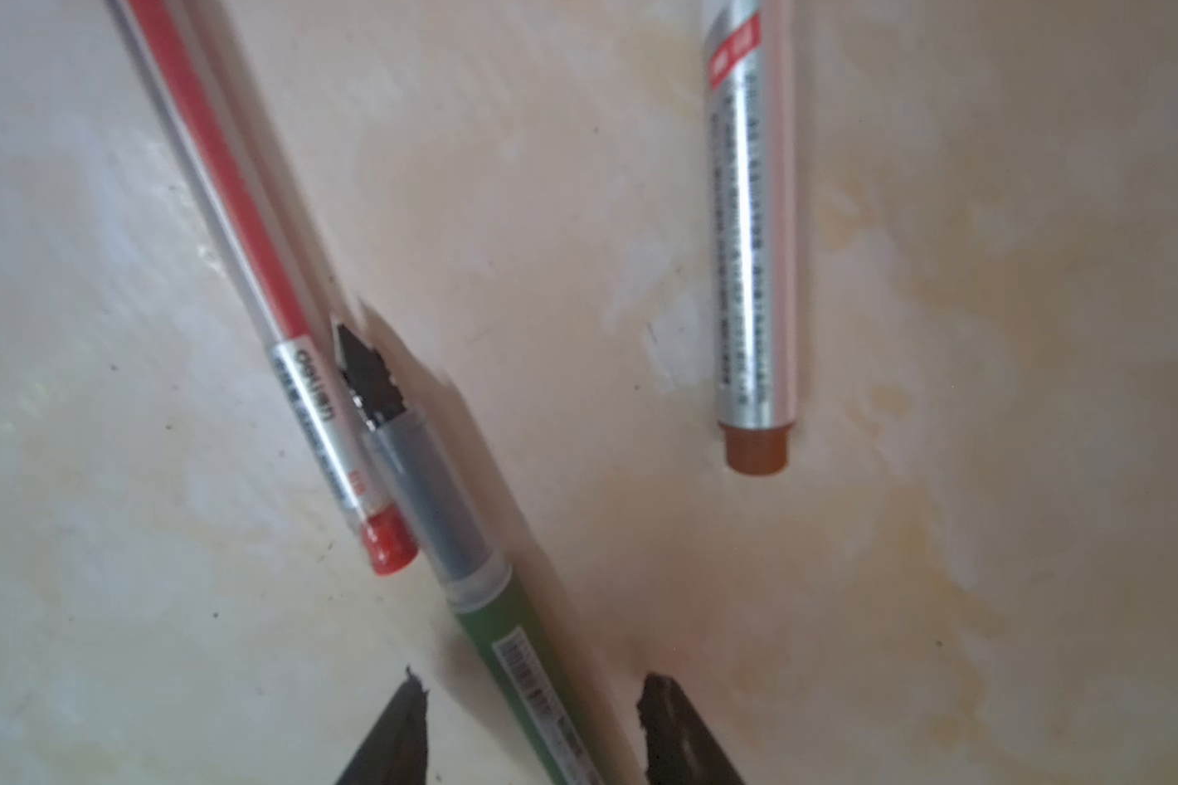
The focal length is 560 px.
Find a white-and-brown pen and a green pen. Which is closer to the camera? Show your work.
White-and-brown pen: pixel (751, 263), depth ≈ 7.3 cm
Green pen: pixel (580, 767), depth ≈ 10.0 cm
Depths: 7.3 < 10.0
Closer to the camera: white-and-brown pen
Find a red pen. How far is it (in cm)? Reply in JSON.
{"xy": [238, 202], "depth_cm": 7.7}
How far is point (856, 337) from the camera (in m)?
0.08
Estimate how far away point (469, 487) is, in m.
0.09
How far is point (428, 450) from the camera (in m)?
0.08
